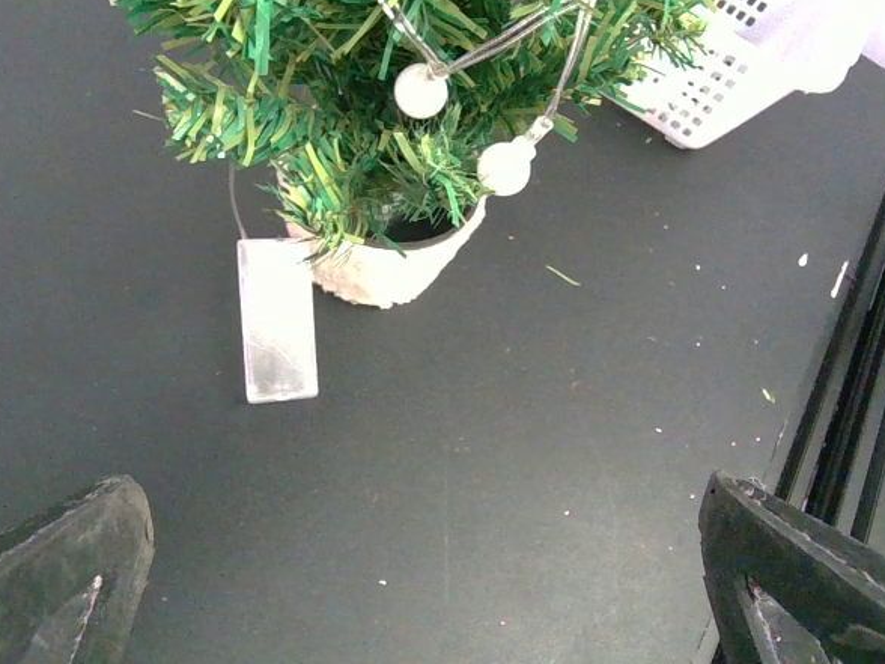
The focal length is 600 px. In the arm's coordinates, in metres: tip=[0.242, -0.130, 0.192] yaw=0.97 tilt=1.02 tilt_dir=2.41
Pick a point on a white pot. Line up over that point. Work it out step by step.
White pot: at (393, 265)
Spot straight below the gripper: (334, 613)
Offset right in the image ≈ 0.010 m
Offset up in the image ≈ 0.141 m
Image right, in the arm's axes = (cos(yaw), sin(yaw)) = (cos(0.97), sin(0.97)) = (0.565, 0.825)
Image up, in the arm's axes = (-sin(yaw), cos(yaw)) = (-0.825, 0.565)
Move = offset right · image right + offset up · image up = 0.010 · (0.565, 0.825) + 0.141 · (-0.825, 0.565) = (-0.111, 0.088) m
Target = tip + move = (0.242, -0.130) + (-0.111, 0.088) = (0.131, -0.042) m
Length of the move = √((-0.111)² + 0.088²) = 0.142 m
Already lined up (within 0.02 m)? 0.142 ≥ 0.02, so no
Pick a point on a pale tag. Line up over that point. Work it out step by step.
Pale tag: at (277, 318)
Spot straight below the gripper: (334, 613)
Offset right in the image ≈ -0.041 m
Offset up in the image ≈ 0.125 m
Image right, in the arm's axes = (cos(yaw), sin(yaw)) = (cos(0.97), sin(0.97)) = (0.565, 0.825)
Image up, in the arm's axes = (-sin(yaw), cos(yaw)) = (-0.825, 0.565)
Move = offset right · image right + offset up · image up = -0.041 · (0.565, 0.825) + 0.125 · (-0.825, 0.565) = (-0.126, 0.037) m
Target = tip + move = (0.242, -0.130) + (-0.126, 0.037) = (0.116, -0.093) m
Length of the move = √((-0.126)² + 0.037²) = 0.131 m
Already lined up (within 0.02 m)? 0.131 ≥ 0.02, so no
